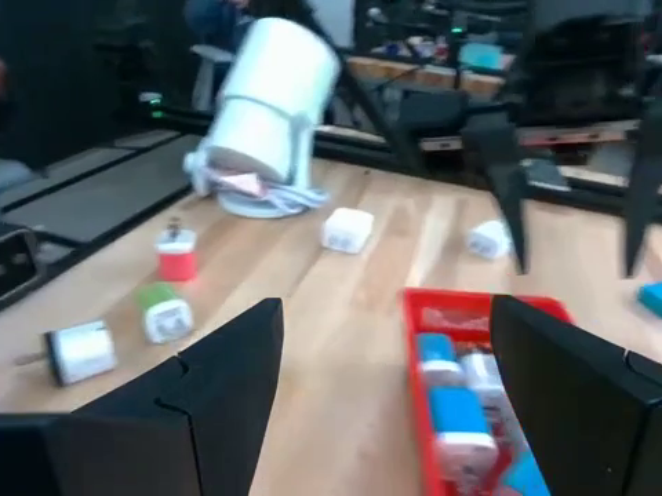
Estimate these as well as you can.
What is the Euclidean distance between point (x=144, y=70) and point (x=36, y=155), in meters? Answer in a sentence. The 3D distance between point (x=144, y=70) and point (x=36, y=155) comes to 2.231 meters.
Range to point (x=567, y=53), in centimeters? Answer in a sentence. The depth of point (x=567, y=53) is 21.1 centimeters.
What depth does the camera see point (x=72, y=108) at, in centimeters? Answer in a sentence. Point (x=72, y=108) has a depth from the camera of 269.4 centimeters.
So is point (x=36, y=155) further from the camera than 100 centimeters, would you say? yes
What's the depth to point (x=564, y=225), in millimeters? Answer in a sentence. Seen from the camera, point (x=564, y=225) lies at a depth of 541 millimeters.
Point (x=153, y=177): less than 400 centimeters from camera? yes
